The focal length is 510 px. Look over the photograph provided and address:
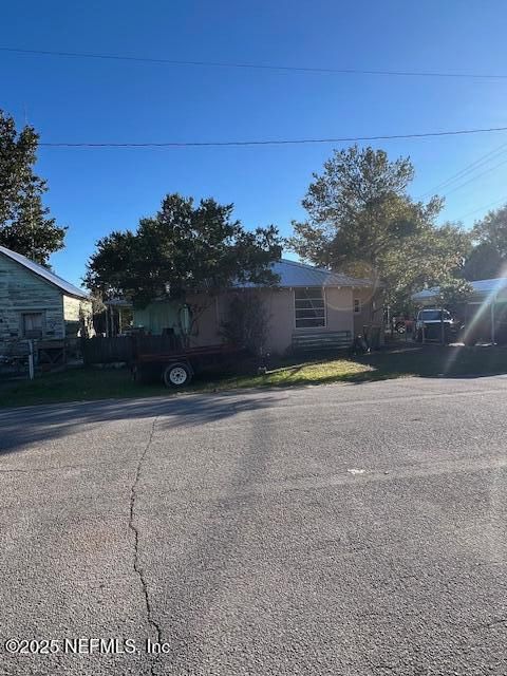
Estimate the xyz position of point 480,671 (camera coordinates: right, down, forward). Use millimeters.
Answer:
(1046, 1539, 2377)

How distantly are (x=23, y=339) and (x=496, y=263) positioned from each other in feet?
169

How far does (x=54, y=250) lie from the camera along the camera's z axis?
35469mm

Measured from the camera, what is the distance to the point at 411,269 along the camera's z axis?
71.8 ft

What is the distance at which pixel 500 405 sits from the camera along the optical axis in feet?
28.8

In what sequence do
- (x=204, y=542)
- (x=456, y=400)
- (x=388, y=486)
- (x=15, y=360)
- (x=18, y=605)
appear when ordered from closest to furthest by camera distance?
(x=18, y=605), (x=204, y=542), (x=388, y=486), (x=456, y=400), (x=15, y=360)

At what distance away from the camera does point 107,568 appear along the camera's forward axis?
11.1 feet

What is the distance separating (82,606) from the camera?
2953 mm

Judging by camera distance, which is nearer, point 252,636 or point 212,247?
point 252,636

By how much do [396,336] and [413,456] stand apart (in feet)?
81.4

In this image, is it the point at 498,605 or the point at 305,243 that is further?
the point at 305,243

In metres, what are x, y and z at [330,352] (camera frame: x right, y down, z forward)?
(3.11, 0.58, 20.88)

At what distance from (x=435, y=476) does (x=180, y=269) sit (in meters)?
11.6

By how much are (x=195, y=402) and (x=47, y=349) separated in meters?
12.2

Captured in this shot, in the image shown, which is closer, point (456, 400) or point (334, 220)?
point (456, 400)

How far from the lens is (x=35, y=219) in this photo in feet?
110

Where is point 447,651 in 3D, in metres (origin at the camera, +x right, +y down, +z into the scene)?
(0.95, 1.53, 2.52)

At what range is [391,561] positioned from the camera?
3.38m

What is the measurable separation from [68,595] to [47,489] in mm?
2149

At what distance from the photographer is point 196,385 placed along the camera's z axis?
14.1m

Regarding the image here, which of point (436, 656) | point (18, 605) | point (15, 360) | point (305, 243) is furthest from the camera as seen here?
point (305, 243)

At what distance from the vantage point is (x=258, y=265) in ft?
55.3

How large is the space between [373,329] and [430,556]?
20337 millimetres
